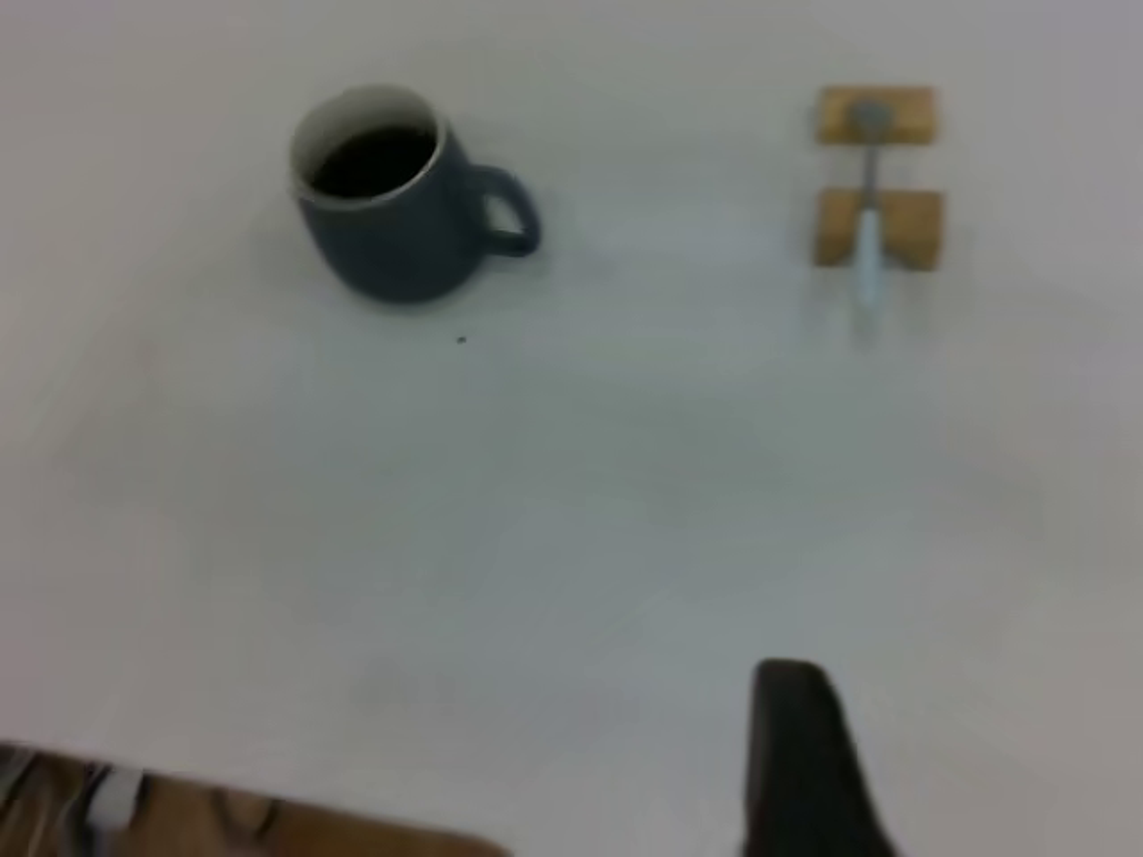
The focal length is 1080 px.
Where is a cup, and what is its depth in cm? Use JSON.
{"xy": [390, 195], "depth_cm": 51.2}
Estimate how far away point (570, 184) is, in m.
0.603
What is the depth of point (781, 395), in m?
0.527
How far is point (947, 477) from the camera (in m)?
0.497
